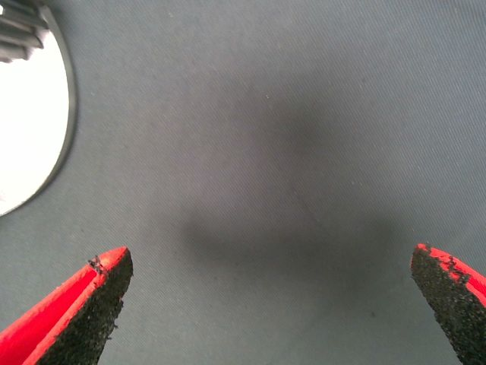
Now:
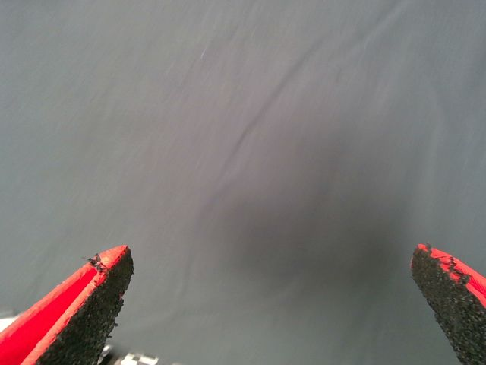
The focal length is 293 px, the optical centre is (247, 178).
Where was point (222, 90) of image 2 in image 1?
[241, 333]
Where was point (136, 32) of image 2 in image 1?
[135, 281]
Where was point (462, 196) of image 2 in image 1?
out of view
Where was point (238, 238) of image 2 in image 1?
out of view
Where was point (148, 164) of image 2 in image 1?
out of view
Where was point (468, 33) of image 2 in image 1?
out of view
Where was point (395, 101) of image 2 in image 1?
[434, 337]
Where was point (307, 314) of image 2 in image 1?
out of view
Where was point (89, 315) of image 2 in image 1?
on the gripper
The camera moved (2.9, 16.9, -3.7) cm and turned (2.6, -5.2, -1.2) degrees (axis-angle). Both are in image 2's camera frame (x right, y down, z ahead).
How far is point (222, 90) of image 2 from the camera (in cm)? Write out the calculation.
Same point in image 1: (241, 333)
Lens distortion: small
Corrected for the turn = (241, 333) rotated by (-2.6, 5.2, 1.2) degrees = (264, 351)
Disparity in y = 351 − 90 = 261 px
Pixels from centre = 351 − 178 = 173 px
Depth = (focal length × move down − pixels from centre × move ahead) ÷ disparity = (293 × 16.9 − 173 × (-3.7)) ÷ 261 = (4951.7 − (-640.1)) ÷ 261 = 5591.8 ÷ 261 = 21.4 cm
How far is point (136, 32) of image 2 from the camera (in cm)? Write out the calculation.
Same point in image 1: (135, 281)
Lens distortion: small
Corrected for the turn = (135, 281) rotated by (-2.6, 5.2, 1.2) degrees = (161, 291)
Disparity in y = 291 − 32 = 259 px
Pixels from centre = 291 − 178 = 113 px
Depth = (focal length × move down − pixels from centre × move ahead) ÷ disparity = (293 × 16.9 − 113 × (-3.7)) ÷ 259 = (4951.7 − (-418.1)) ÷ 259 = 5369.8 ÷ 259 = 20.7 cm
